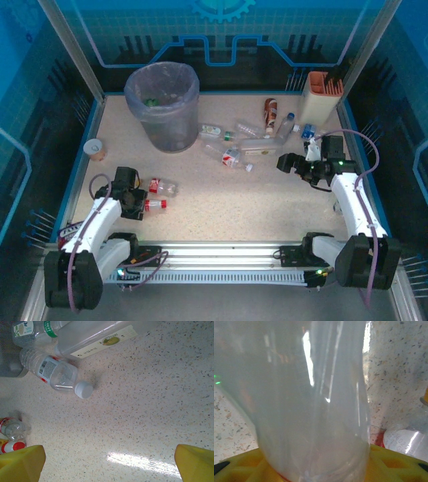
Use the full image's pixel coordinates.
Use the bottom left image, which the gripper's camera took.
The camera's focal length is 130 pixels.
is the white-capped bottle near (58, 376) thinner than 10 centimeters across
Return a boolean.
True
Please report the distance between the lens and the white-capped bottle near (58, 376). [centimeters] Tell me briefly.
The z-distance from the camera to the white-capped bottle near (58, 376) is 24.7 centimeters.
